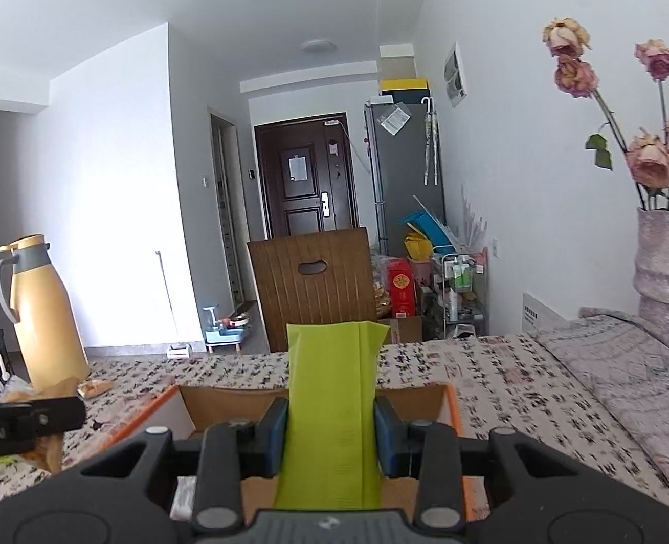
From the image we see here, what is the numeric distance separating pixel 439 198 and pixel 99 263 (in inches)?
109.59

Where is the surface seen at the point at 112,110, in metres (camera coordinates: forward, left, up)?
(2.462, 1.732, 1.339)

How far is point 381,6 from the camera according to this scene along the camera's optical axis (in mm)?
2423

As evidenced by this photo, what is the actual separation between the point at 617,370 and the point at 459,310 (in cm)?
159.8

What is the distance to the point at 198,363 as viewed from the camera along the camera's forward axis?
2.191 feet

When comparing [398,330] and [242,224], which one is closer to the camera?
[398,330]

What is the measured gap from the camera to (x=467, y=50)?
1658 millimetres

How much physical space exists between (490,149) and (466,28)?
68.3 centimetres

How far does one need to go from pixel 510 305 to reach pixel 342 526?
1.755 metres

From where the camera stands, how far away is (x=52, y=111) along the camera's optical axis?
2.482 metres

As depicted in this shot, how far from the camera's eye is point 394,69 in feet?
10.844

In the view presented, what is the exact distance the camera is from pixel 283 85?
4.207 metres

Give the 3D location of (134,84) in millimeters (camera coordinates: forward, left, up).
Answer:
(2422, 1530, 1515)

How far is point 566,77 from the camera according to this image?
0.430 metres

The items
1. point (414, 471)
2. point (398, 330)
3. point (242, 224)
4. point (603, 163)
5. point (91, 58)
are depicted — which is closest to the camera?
point (414, 471)

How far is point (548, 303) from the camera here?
120.2 centimetres

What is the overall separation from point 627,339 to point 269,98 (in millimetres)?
4713

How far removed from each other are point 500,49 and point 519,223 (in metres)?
0.741

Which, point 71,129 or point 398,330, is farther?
point 71,129

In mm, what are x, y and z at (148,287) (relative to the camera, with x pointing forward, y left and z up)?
(2726, 1446, -90)

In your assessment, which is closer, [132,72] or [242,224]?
[132,72]

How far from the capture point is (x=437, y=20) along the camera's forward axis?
6.862ft

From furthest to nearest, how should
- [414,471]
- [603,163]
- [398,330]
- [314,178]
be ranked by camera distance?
[314,178] > [398,330] > [603,163] > [414,471]
